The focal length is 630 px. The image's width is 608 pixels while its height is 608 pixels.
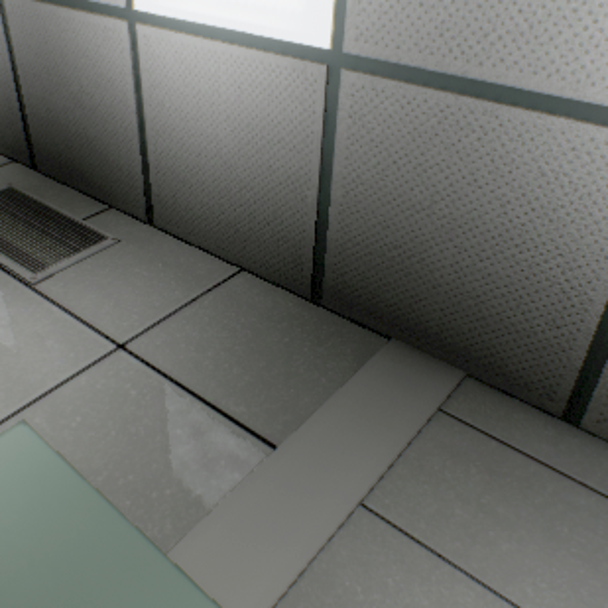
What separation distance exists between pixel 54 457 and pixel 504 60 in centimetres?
160

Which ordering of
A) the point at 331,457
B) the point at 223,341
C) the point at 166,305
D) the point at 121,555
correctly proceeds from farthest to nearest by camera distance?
the point at 166,305, the point at 223,341, the point at 331,457, the point at 121,555

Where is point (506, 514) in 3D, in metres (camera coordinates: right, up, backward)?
(0.56, -0.59, -1.87)

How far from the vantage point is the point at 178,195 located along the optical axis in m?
2.82

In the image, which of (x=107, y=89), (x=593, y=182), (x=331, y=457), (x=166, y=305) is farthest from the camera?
(x=107, y=89)

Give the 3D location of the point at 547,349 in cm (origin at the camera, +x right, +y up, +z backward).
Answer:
(75, -14, -207)

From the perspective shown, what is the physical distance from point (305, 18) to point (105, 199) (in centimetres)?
163

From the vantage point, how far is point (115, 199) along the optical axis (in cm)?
314

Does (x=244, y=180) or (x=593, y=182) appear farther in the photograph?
(x=244, y=180)

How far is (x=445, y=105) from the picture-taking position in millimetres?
1883

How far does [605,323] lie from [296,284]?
1.15 metres

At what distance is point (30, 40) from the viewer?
2955 millimetres

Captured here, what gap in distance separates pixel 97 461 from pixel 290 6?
1580 mm

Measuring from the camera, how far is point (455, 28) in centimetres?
176

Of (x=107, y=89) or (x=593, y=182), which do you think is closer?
(x=593, y=182)

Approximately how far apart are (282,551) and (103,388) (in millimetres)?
873

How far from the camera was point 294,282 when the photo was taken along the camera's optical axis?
2.62m

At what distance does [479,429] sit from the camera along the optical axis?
213 cm

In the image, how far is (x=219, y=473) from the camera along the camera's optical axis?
6.28 feet

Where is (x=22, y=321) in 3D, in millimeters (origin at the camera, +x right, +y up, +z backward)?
(-1134, -68, -2423)

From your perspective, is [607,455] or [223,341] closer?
[607,455]

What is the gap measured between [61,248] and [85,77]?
81 cm

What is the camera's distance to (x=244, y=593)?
5.23 ft
